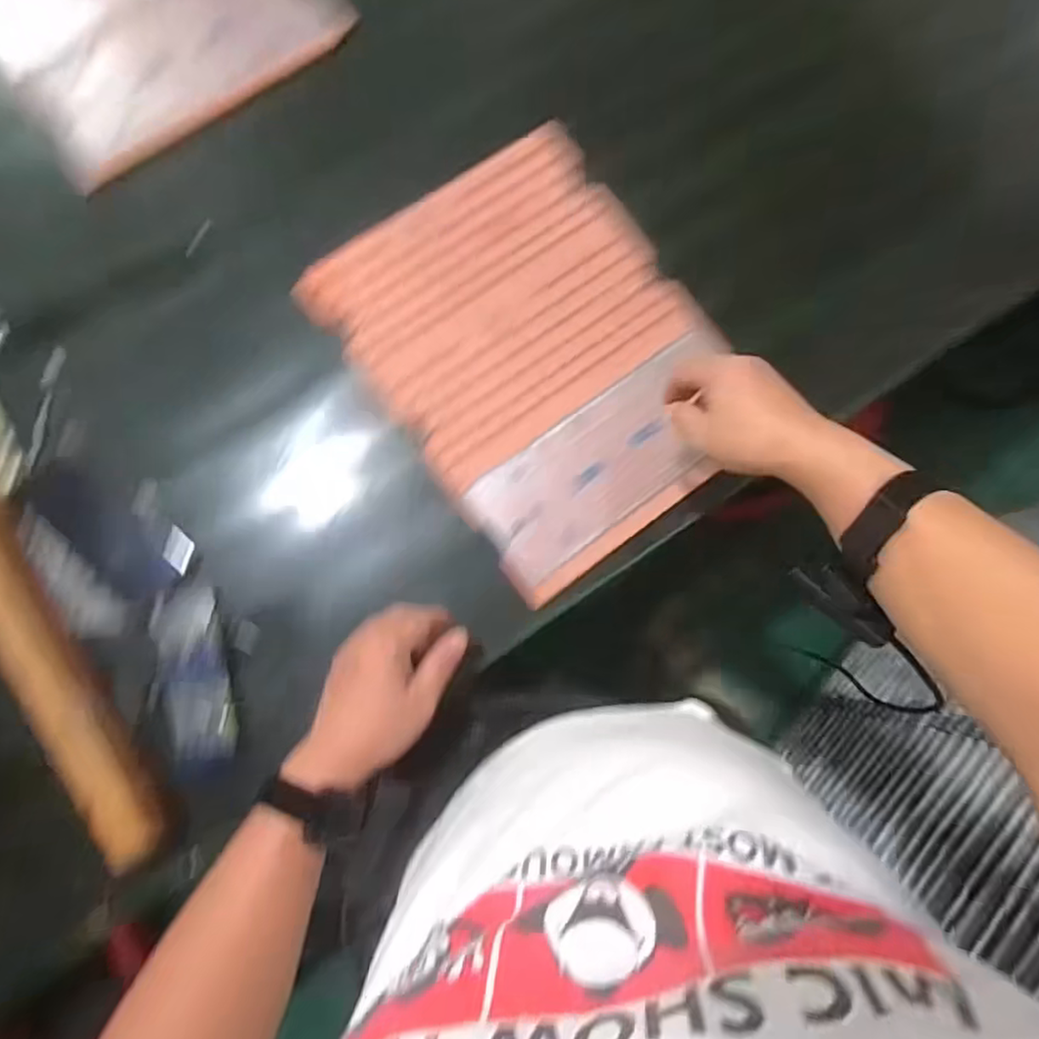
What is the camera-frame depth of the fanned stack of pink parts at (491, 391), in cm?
62.1
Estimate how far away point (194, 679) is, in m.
0.557
